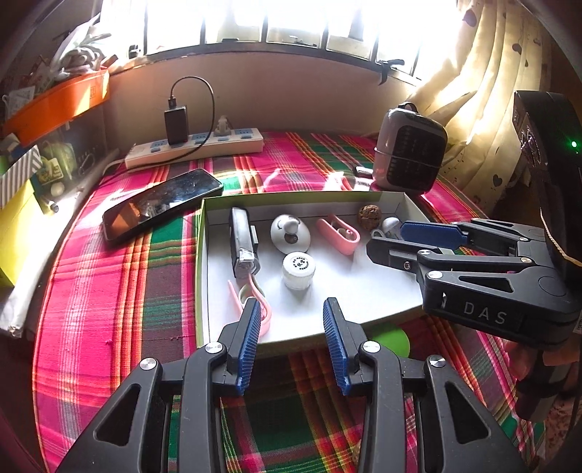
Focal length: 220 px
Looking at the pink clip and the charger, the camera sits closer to the pink clip.
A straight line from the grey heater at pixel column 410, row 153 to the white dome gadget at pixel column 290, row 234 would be 0.22 m long.
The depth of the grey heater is 0.27 m.
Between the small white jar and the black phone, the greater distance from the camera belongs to the black phone.
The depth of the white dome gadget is 0.20 m.
